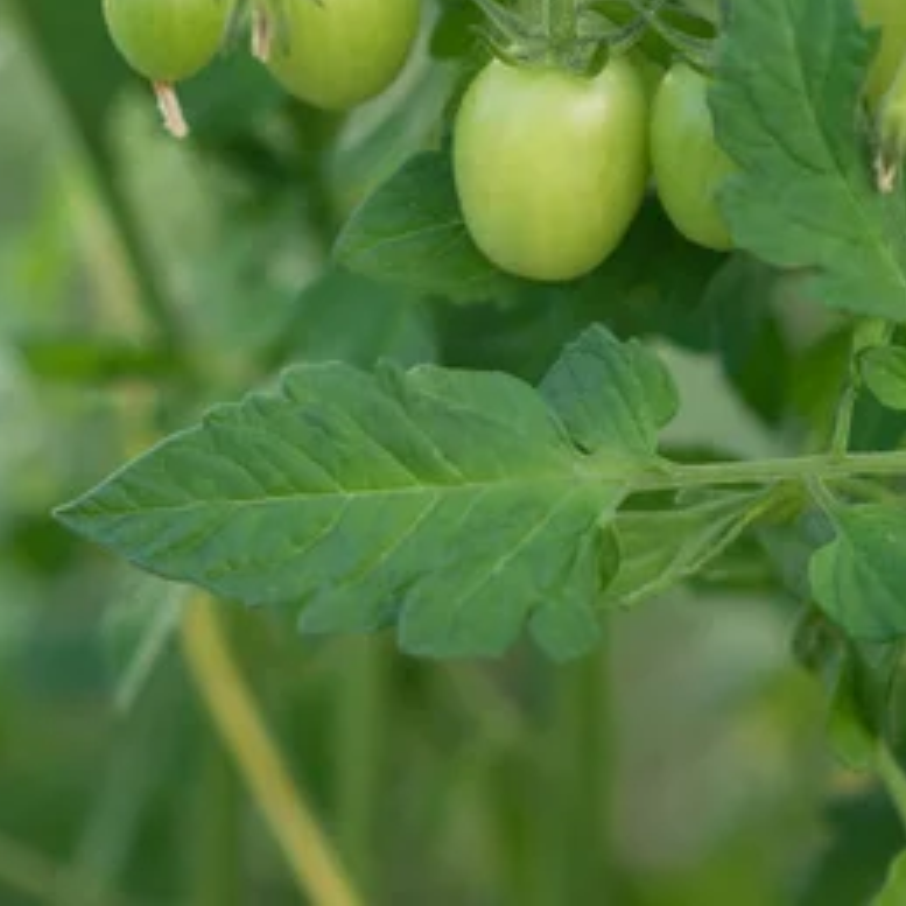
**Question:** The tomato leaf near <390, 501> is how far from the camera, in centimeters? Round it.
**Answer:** around 53 centimeters

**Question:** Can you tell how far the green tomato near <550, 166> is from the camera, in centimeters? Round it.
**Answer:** around 53 centimeters

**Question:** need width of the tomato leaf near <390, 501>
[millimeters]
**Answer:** around 39 millimeters

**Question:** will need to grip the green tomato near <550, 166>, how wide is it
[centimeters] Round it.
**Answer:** around 3 centimeters

